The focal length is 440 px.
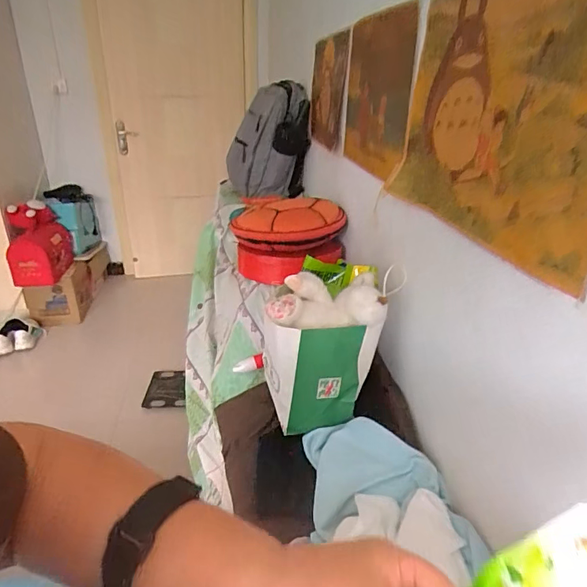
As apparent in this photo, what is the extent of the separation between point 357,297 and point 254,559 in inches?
22.13

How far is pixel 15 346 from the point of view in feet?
7.708

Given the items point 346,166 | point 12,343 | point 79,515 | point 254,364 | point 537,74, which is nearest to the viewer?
point 79,515

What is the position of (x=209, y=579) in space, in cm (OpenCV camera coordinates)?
(-4.6, 15.6, 24.1)

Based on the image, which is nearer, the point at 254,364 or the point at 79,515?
the point at 79,515

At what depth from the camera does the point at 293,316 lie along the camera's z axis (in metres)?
0.749

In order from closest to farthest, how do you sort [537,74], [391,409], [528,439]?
1. [537,74]
2. [528,439]
3. [391,409]

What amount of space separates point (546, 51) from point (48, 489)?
0.543 metres

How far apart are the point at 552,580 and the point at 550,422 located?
0.941 feet

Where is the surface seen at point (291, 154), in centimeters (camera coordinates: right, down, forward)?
(-0.8, -53.9, 170.9)

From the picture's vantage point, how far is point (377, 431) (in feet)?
2.543

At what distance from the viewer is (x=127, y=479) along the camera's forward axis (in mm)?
281

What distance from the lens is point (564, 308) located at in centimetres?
42.9

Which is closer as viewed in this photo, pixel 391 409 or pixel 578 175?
pixel 578 175

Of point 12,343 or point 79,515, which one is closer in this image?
point 79,515

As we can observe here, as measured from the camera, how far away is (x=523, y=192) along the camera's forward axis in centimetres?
46.6

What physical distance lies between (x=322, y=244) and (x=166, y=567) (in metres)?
0.917

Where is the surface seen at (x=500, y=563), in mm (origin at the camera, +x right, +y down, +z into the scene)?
(115, 151, 246)

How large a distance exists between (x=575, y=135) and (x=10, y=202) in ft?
8.952

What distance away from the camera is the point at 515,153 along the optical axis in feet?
1.560

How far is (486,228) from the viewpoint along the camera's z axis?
534 millimetres

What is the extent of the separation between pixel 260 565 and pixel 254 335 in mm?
808

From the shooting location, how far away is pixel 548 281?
44.3cm
